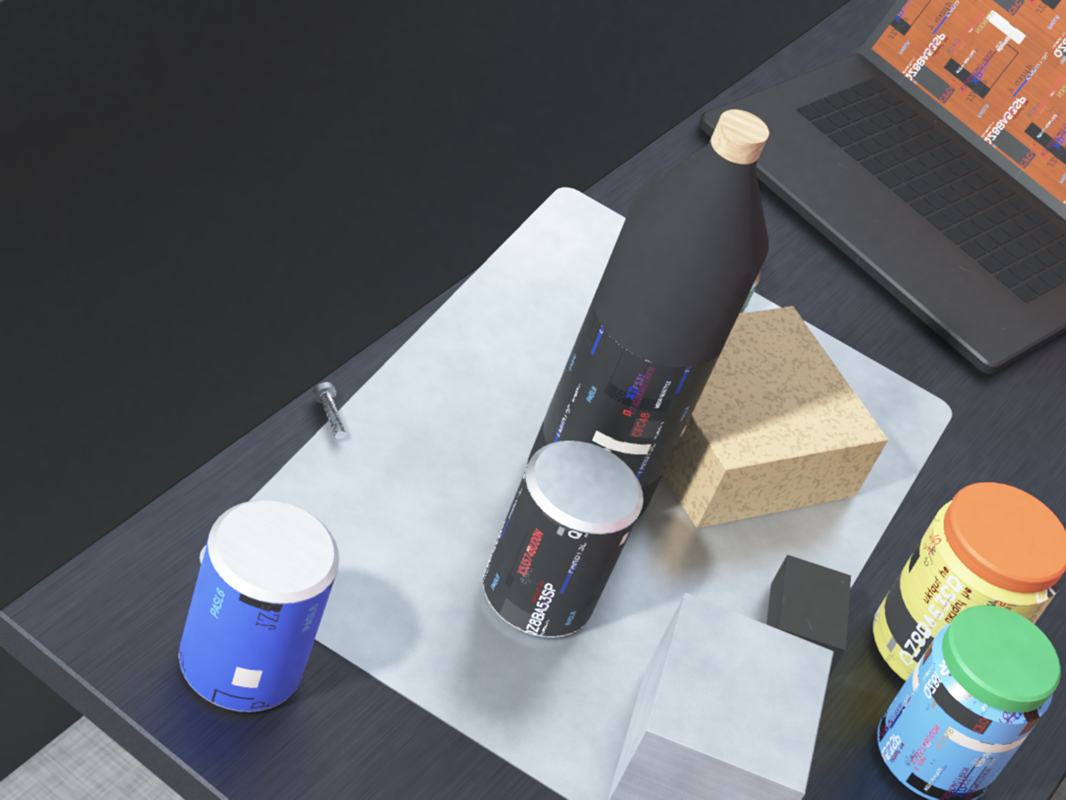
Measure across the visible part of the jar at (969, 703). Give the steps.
Real size ≈ 12.8 cm
Edges: (913, 789), (1026, 619)
Size in pixels = √((1026 − 913)² + (789 − 619)²) = 204 px
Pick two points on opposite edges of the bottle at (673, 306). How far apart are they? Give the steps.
Real size ≈ 8.6 cm
Edges: (603, 273), (729, 332)
Size in pixels = √((729 − 603)² + (332 − 273)²) = 139 px
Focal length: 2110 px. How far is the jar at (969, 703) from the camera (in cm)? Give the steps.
Depth = focal length × real size / size in pixels = 2110 × 12.8 / 204 = 132.4 cm
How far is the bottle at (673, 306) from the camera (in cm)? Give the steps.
Depth = focal length × real size / size in pixels = 2110 × 8.6 / 139 = 130.5 cm
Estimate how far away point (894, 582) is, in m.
1.448
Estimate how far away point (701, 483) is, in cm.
141.6
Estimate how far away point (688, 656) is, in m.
1.241
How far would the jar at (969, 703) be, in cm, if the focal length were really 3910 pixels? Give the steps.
Depth = focal length × real size / size in pixels = 3910 × 12.8 / 204 = 245.3 cm
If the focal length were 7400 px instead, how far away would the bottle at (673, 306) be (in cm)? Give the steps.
Depth = focal length × real size / size in pixels = 7400 × 8.6 / 139 = 457.8 cm
